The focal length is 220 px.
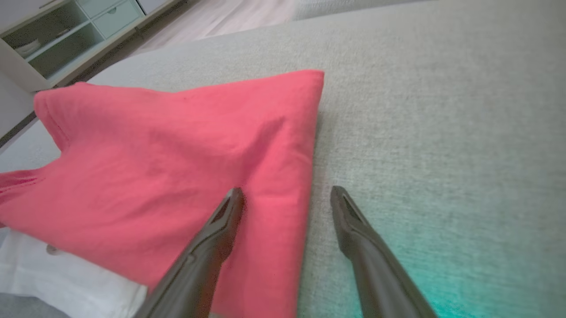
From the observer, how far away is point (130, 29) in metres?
1.740

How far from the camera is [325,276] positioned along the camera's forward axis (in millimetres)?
88

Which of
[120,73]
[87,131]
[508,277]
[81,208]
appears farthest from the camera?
[120,73]

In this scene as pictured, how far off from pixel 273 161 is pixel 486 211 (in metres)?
0.088

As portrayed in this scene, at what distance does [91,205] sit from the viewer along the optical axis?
0.118 metres

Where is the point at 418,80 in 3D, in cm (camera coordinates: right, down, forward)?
(8.3, -5.9, 13.2)

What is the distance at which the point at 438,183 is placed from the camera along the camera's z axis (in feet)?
0.306

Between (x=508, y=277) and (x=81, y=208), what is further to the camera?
(x=81, y=208)

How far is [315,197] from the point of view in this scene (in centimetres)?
10.7

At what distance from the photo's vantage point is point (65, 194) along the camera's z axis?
0.421 ft

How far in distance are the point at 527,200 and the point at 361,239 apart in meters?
0.069

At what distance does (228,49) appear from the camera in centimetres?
26.2

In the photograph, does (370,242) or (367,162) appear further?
(367,162)

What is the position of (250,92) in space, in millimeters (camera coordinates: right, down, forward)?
(-19, -49, 128)

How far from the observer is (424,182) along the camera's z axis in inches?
3.75

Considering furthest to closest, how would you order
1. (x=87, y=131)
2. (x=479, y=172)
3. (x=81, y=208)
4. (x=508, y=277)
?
(x=87, y=131) → (x=81, y=208) → (x=479, y=172) → (x=508, y=277)

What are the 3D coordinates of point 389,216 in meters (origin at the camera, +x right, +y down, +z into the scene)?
(0.045, 0.017, 0.092)

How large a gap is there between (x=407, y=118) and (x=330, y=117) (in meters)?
0.042

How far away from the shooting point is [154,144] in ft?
0.403

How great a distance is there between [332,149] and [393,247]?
5.7 cm

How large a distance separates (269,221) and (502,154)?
4.18 inches

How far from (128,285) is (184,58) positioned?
0.290 m
